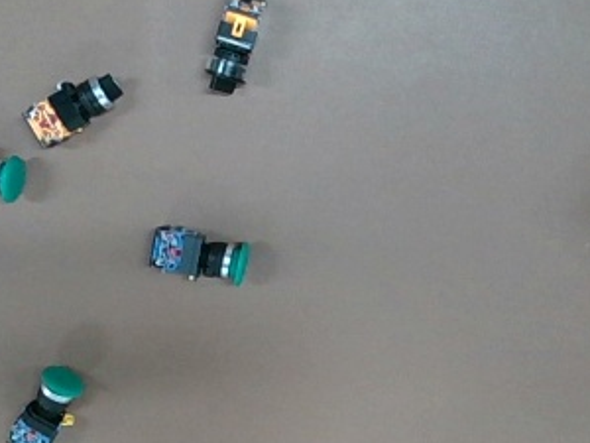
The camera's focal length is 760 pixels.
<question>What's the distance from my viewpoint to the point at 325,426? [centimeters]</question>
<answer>67.8 centimeters</answer>
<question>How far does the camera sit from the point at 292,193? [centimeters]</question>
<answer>64.5 centimeters</answer>
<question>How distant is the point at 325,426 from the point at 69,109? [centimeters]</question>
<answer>35.0 centimeters</answer>
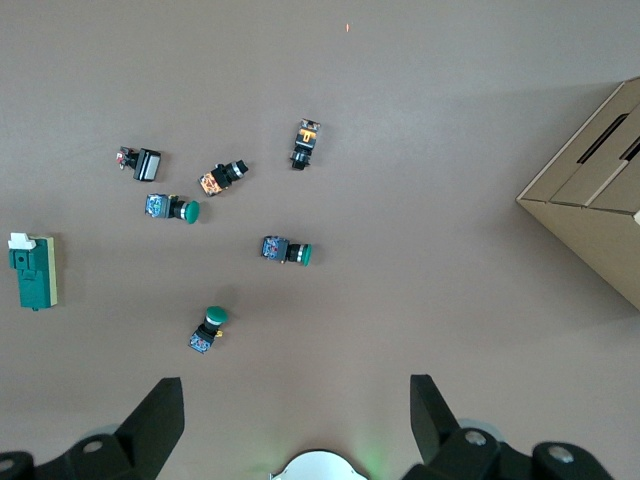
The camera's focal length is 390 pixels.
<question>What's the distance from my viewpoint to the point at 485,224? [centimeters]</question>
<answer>65.0 centimeters</answer>
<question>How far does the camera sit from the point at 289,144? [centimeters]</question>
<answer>62.9 centimeters</answer>
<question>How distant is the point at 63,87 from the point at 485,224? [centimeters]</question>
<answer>72.6 centimeters</answer>
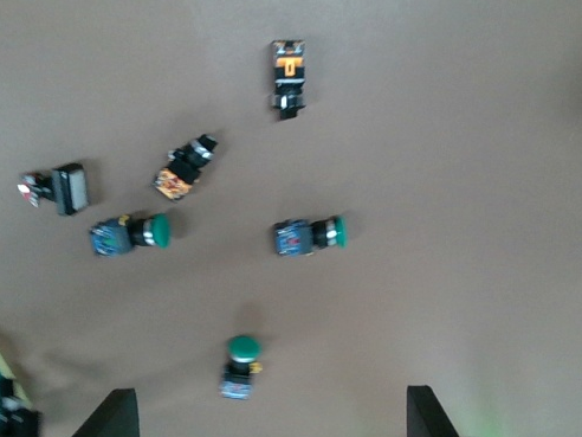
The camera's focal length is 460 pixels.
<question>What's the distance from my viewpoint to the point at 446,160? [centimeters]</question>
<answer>52.7 centimeters</answer>
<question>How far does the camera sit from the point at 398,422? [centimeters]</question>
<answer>65.0 centimeters</answer>
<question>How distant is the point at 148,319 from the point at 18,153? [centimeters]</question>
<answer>23.6 centimeters</answer>
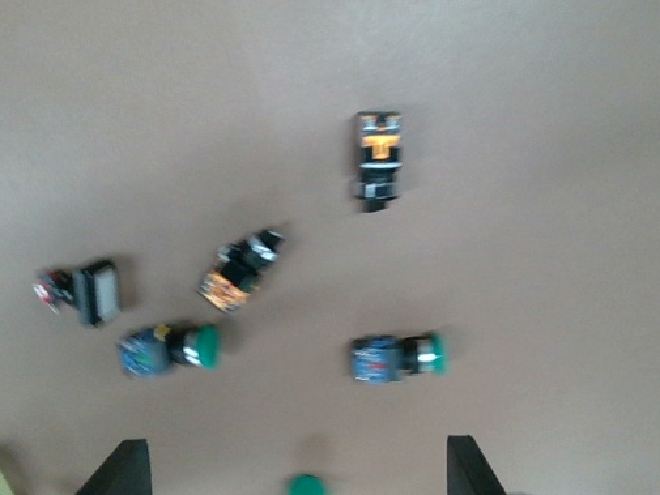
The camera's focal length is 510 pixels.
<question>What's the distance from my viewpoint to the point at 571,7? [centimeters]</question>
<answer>38.3 centimeters</answer>
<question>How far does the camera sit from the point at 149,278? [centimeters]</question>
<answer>43.7 centimeters</answer>
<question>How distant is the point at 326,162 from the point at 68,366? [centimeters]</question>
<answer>30.0 centimeters</answer>
